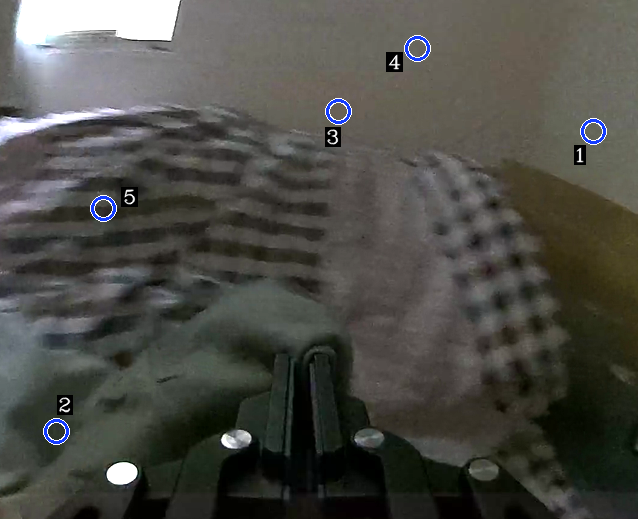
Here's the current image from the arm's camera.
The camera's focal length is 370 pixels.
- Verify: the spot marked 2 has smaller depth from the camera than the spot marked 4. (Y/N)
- Y.
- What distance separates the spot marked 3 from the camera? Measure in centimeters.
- 96.2 cm.
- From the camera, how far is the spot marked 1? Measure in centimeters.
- 80.0 cm.
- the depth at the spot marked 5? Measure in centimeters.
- 51.6 cm.
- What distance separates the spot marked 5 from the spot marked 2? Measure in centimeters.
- 35.2 cm.
